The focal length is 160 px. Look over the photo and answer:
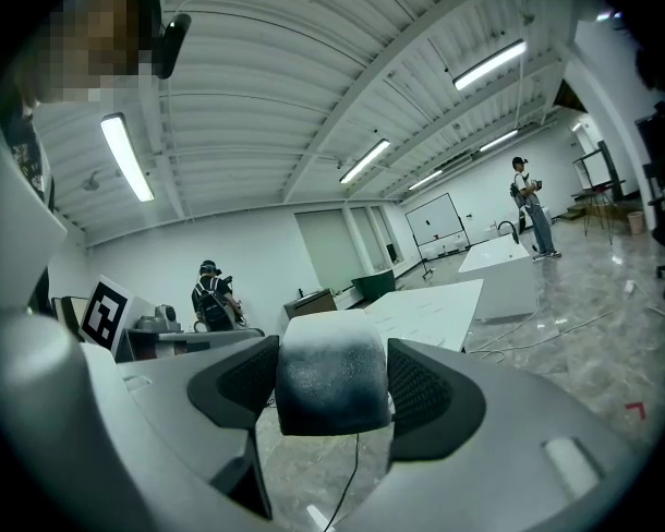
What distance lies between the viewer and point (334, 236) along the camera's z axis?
421.0cm

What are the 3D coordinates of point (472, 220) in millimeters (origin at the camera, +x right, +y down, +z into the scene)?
(4394, -1393, 4095)

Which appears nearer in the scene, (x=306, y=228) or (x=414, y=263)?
(x=306, y=228)

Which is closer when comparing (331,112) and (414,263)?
(331,112)

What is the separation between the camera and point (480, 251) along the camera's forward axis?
1849mm

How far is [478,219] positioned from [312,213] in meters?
5.008

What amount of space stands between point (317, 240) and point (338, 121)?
8.587 feet

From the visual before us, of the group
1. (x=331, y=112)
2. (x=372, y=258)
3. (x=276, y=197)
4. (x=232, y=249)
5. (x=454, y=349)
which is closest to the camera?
(x=454, y=349)

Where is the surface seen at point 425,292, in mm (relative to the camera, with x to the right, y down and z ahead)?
(578, 170, 933)

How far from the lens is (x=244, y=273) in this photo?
2762mm

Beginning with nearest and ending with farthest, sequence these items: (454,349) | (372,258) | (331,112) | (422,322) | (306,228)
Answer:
(454,349) < (422,322) < (331,112) < (306,228) < (372,258)

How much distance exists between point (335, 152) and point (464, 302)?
2.883m

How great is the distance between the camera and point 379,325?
775 millimetres

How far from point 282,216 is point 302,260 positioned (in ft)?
3.433

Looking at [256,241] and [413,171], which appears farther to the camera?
[413,171]

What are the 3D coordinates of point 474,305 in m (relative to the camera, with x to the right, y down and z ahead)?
(0.576, 0.167, 0.534)

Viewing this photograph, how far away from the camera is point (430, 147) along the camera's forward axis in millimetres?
3017

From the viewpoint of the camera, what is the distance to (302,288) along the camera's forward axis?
329.2cm

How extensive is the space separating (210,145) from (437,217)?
4.344 m

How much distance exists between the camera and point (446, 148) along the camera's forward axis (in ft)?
10.390

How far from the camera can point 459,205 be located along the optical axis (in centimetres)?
424.3

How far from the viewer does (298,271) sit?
3.320 meters

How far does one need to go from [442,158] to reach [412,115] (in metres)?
2.268
